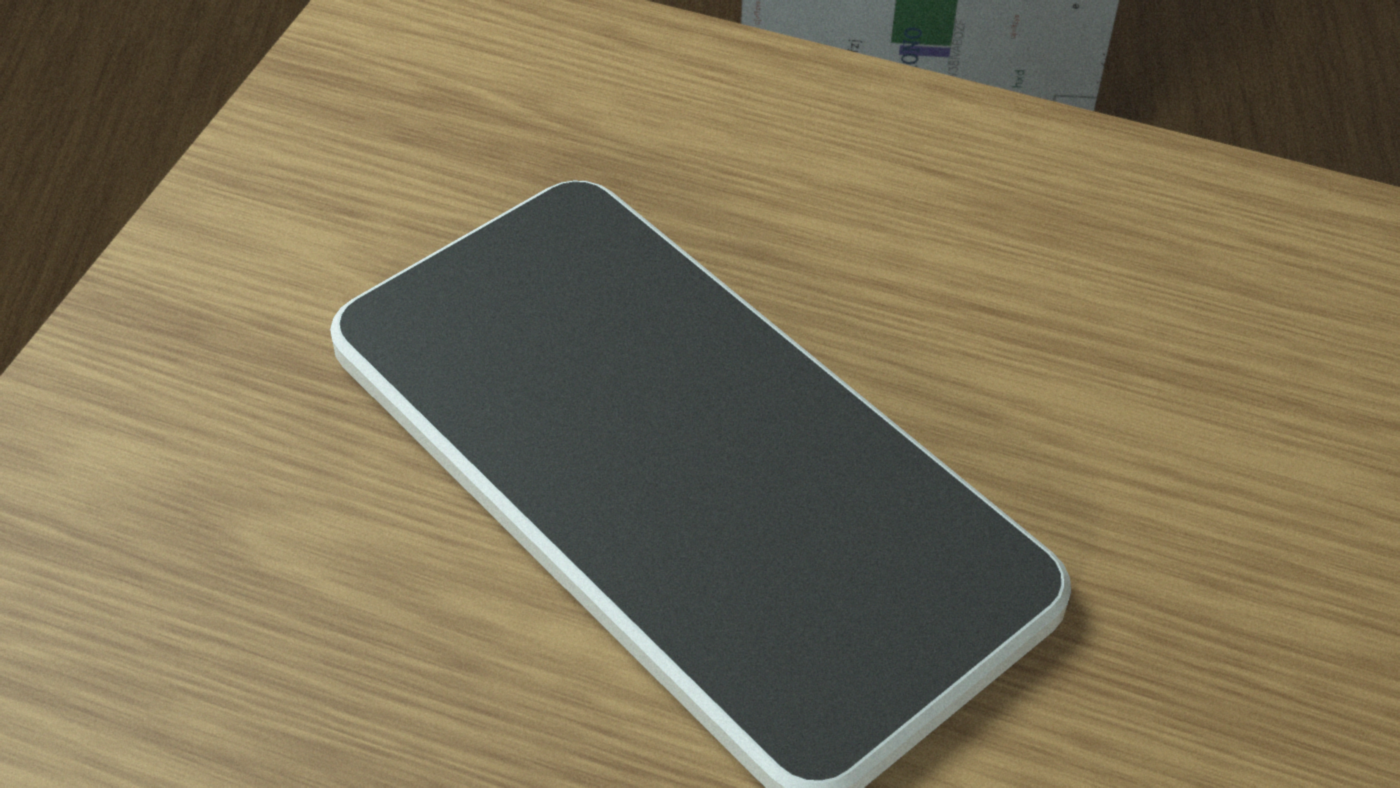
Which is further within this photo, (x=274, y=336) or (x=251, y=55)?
(x=251, y=55)

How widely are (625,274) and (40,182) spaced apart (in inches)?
93.30

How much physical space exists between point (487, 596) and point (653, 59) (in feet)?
0.53

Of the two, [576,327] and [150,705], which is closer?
[150,705]

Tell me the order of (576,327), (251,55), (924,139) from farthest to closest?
(251,55), (924,139), (576,327)

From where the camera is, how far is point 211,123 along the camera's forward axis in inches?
17.33

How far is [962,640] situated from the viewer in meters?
0.34

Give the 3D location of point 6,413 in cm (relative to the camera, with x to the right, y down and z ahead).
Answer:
(-14.1, 0.4, 38.2)

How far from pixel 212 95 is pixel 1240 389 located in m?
2.49

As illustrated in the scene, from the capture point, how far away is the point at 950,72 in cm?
250.0

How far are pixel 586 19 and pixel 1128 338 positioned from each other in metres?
0.16

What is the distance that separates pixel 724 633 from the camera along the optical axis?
13.40 inches

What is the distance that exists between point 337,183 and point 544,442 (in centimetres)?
9.7

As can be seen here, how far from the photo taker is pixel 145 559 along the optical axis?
0.36m

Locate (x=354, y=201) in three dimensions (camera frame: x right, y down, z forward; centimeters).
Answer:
(-7.8, -4.3, 42.4)

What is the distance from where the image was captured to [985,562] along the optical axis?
1.153 ft

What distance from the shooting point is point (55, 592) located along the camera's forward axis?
354 millimetres

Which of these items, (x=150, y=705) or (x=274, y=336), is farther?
(x=274, y=336)

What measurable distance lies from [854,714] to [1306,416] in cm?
12.5

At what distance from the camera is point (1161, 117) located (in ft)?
8.88

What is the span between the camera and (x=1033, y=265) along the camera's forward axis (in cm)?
41.4

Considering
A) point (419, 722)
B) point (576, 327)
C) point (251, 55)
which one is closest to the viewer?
point (419, 722)

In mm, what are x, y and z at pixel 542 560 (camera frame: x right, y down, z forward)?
(-30, 32, 356)
